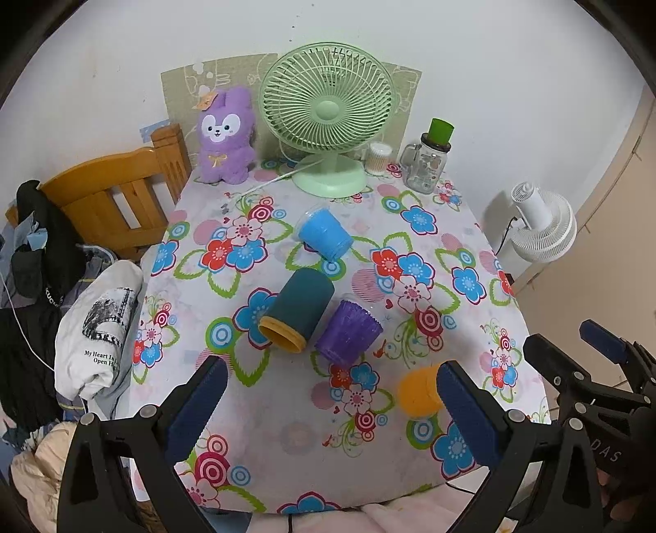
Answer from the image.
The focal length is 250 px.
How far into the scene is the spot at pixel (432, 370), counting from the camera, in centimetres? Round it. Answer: 27 cm
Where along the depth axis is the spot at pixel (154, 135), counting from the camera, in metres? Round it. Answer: 0.41 m
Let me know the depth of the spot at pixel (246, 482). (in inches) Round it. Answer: 9 in
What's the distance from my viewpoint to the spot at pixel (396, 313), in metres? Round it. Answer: 0.39 m
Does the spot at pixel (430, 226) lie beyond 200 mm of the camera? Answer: yes
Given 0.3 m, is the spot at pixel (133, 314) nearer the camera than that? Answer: no
